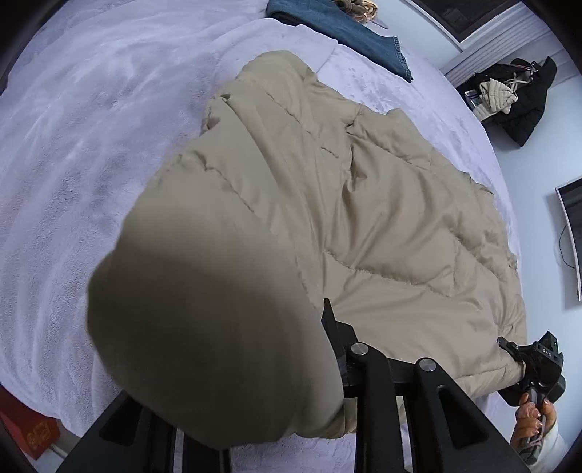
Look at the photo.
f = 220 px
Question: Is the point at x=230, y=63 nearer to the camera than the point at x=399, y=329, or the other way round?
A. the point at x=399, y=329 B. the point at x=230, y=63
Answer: A

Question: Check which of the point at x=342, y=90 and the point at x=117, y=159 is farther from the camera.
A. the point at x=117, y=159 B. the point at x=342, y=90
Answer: B

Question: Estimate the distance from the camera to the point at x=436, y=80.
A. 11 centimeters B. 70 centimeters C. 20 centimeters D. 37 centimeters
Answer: B

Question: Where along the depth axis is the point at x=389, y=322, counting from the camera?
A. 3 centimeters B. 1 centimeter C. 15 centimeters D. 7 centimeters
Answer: C

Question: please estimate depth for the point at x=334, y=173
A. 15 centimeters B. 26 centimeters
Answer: A

